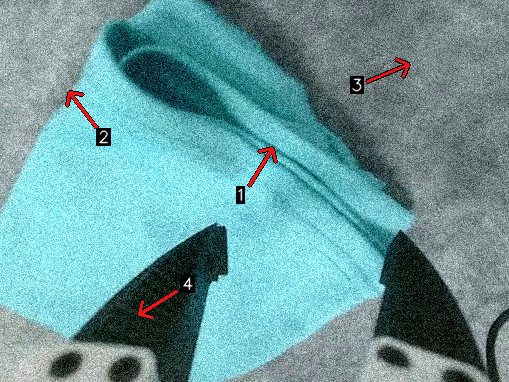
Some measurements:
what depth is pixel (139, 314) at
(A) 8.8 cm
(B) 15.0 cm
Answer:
A
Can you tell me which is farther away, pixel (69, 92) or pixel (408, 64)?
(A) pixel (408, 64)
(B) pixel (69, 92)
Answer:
B
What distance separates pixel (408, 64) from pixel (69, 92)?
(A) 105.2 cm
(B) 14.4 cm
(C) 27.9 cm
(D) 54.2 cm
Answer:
B
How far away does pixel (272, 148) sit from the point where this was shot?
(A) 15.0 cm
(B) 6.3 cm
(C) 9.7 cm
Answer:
A
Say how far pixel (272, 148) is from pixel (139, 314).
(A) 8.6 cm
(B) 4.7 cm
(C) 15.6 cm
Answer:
A
